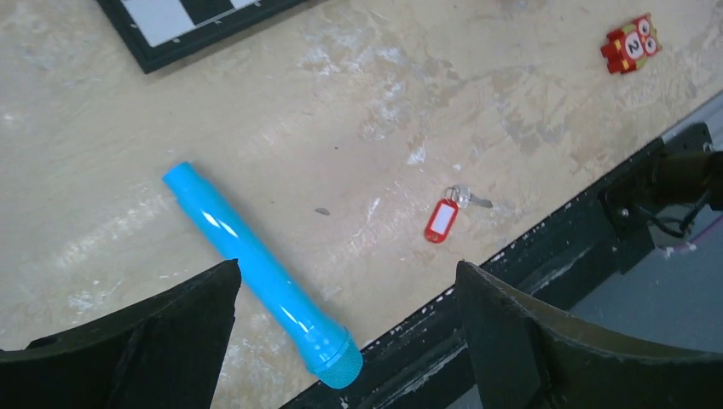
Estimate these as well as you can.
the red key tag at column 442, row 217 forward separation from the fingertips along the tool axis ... 6.5 in.
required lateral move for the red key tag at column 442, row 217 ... Right.
